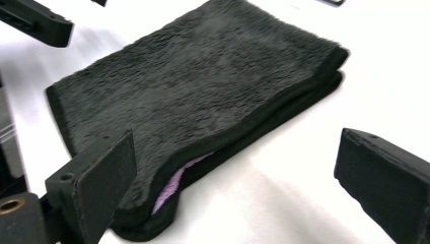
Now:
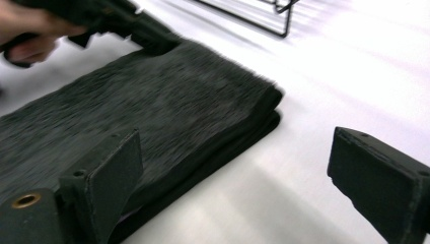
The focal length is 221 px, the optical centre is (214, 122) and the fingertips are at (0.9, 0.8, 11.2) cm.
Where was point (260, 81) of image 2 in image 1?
[324, 43]
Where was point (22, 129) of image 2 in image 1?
[95, 84]
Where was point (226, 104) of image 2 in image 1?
[290, 63]
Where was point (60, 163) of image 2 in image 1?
[134, 112]
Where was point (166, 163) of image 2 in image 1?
[237, 113]
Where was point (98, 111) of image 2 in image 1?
[163, 69]
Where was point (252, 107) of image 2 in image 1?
[317, 66]
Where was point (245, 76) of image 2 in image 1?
[308, 38]
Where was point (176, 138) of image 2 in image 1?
[244, 93]
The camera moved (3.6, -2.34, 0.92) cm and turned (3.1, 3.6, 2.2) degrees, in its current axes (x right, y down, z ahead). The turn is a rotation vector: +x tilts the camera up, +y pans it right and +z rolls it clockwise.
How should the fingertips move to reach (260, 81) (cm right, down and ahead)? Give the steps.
Same point in image 1: (324, 43)
Lens distortion: small
Without the rotation = (324, 43) rotated by (-3.1, -3.6, -2.2) degrees = (303, 55)
Shift in x = 303 - 260 = 43 px
Pixels from centre = 303 - 214 = 89 px
Depth = (focal length * move right - pixels from centre * move ahead) / shift = (221 * 3.6 - 89 * 0.92) / 43 = (795.6 - 81.88) / 43 = 713.72 / 43 = 16.6 cm
Right of the camera = (x - centre x) * depth / focal length = (260 - 214) * 16.6 / 221 = 3.5 cm
Down from the camera = (y - centre y) * depth / focal length = (81 - 122) * 16.6 / 221 = -3.1 cm
Offset = (right, down, depth) - fingertips = (3.5, -3.1, 16.6) - (0.9, 0.8, 11.2) = (2.6, -3.9, 5.4) cm
Between the fingers? no
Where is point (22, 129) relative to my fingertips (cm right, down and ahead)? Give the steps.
Same point in image 1: (95, 84)
Lens distortion: small
Without the rotation = (95, 84) rotated by (-3.1, -3.6, -2.2) degrees = (76, 100)
Shift in x = 76 - 22 = 54 px
Pixels from centre = 76 - 214 = -138 px
Depth = (focal length * move right - pixels from centre * move ahead) / shift = (221 * 3.6 - (-138) * 0.92) / 54 = (795.6 - (-126.96)) / 54 = 922.56 / 54 = 17.1 cm
Right of the camera ~ -15.0 cm
Down from the camera ~ 0.6 cm
Offset = (right, down, depth) - fingertips = (-15.0, 0.6, 17.1) - (0.9, 0.8, 11.2) = (-15.9, -0.2, 5.9) cm
Between the fingers? no
